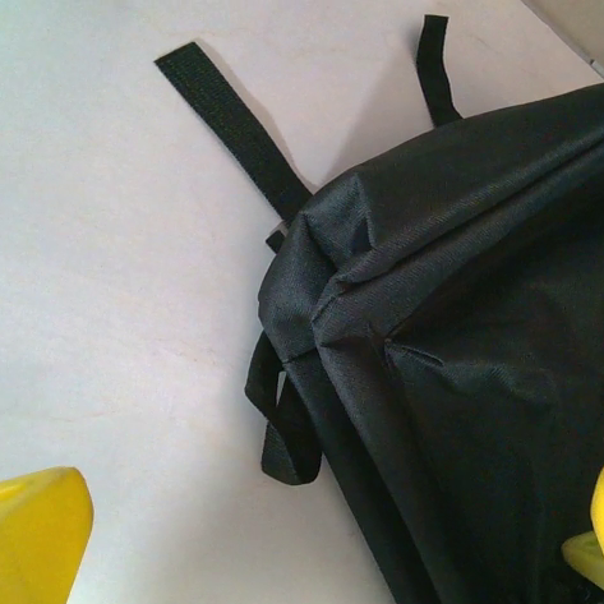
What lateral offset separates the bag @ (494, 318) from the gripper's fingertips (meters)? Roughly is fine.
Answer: 0.07 to the right
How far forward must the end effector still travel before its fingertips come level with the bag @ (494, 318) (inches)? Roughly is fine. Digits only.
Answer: 5
